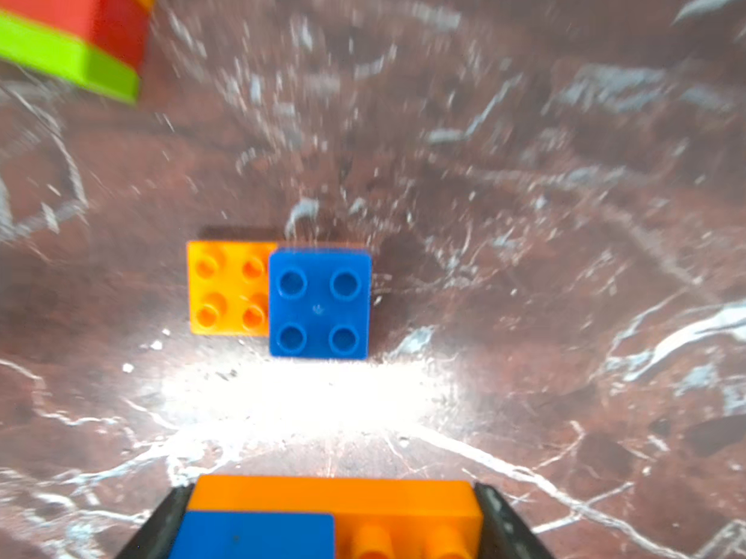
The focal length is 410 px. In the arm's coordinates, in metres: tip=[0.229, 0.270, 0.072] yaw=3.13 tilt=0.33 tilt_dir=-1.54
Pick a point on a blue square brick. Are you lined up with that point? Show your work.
Blue square brick: pixel (321, 282)
Where the gripper would land: (332, 505)
Offset right in the image ≈ -0.004 m
Offset up in the image ≈ 0.044 m
Image right, in the arm's axes = (cos(yaw), sin(yaw)) = (cos(3.13), sin(3.13)) = (-1.000, 0.012)
Image up, in the arm's axes = (-sin(yaw), cos(yaw)) = (-0.012, -1.000)
Move = offset right * image right + offset up * image up = -0.004 * (-1.000, 0.012) + 0.044 * (-0.012, -1.000) = (0.003, -0.044) m
Goal = tip + move = (0.229, 0.270) + (0.003, -0.044) = (0.232, 0.226) m
Distance to move = sqrt(0.003^2 + (-0.044)^2) = 0.044 m
Lined up (within 0.02 m)? 0.044 >= 0.02, so no
